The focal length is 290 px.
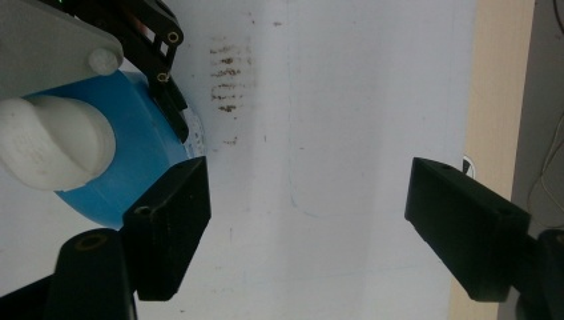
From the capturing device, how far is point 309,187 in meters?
0.310

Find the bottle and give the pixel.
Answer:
(127, 160)

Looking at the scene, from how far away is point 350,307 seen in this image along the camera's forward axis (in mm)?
338

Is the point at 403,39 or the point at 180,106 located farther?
the point at 403,39

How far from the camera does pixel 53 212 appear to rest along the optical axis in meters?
0.278

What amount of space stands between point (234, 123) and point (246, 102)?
0.080 feet

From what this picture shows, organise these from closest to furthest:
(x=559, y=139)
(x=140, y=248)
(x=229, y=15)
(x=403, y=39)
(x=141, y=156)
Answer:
(x=140, y=248) < (x=141, y=156) < (x=229, y=15) < (x=403, y=39) < (x=559, y=139)

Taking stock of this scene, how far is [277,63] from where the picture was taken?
0.286 metres

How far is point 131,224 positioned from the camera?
6.5 centimetres

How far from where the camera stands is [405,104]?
0.311 metres

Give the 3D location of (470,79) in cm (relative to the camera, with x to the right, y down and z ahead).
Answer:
(20.9, -8.9, 31.8)

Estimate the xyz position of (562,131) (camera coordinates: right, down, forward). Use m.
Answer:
(1.098, -0.111, 1.126)

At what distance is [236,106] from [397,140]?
0.580ft

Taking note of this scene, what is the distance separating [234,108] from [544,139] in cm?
136.0

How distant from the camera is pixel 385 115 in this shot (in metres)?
0.310

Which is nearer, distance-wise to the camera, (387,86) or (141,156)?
(141,156)

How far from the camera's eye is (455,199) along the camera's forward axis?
0.258ft

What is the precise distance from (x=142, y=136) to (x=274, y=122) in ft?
0.587
